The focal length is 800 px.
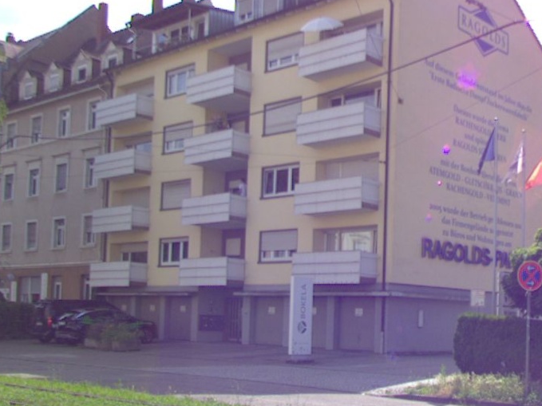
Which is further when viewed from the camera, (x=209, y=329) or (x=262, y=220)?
(x=209, y=329)

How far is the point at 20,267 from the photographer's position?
5206cm

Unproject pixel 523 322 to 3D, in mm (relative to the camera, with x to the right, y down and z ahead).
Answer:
(6346, 2899, 19259)

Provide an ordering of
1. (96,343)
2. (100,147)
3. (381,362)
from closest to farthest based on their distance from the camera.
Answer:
(381,362)
(96,343)
(100,147)

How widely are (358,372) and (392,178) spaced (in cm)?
942

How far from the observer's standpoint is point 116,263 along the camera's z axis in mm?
45378

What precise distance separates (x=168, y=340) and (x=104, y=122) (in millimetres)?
12021

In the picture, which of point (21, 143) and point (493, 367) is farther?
point (21, 143)

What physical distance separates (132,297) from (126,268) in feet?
4.88

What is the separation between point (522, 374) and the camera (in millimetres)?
19170

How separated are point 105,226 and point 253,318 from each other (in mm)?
11418

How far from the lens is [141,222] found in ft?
139

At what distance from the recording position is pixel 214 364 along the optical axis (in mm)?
27798

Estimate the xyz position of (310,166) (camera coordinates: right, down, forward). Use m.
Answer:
(1.77, -1.50, 34.23)

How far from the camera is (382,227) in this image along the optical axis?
1215 inches

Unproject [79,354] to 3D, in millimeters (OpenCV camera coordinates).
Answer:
(-7631, 6021, 33541)

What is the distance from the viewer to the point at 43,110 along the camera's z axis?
5207 cm

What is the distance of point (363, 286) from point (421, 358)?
356cm

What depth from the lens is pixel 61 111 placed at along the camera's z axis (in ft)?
166

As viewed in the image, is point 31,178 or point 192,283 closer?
point 192,283

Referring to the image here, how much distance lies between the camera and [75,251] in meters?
47.7

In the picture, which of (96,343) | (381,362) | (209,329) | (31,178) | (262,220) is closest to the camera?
(381,362)

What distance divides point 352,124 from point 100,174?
18095 millimetres
